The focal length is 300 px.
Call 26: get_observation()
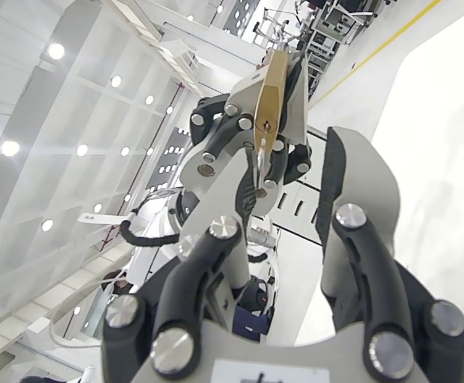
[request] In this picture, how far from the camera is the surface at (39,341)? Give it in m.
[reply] 5.32
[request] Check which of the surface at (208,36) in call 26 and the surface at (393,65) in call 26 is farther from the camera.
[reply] surface at (208,36) in call 26
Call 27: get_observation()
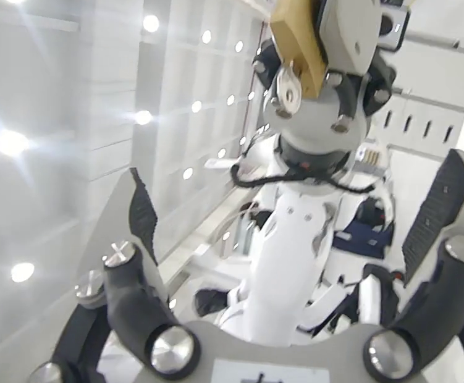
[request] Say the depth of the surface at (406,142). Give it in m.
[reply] 1.77
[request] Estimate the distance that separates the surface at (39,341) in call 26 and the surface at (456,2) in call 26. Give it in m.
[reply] 7.05
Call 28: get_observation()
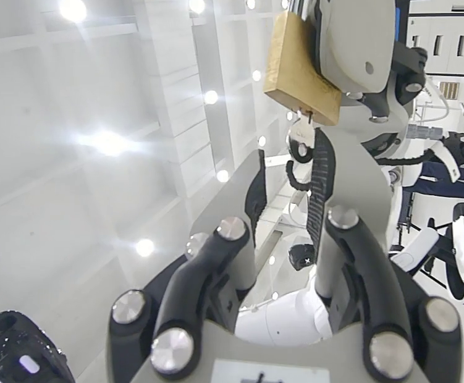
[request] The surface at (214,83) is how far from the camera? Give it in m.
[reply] 5.13
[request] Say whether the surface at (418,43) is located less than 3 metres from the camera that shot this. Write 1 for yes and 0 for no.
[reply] 1
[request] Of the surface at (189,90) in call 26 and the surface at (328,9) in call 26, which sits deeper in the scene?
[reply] surface at (189,90) in call 26
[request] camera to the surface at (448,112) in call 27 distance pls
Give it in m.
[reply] 1.66
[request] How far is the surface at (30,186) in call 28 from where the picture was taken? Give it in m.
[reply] 3.92
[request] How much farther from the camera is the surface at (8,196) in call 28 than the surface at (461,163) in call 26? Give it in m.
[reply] 3.51
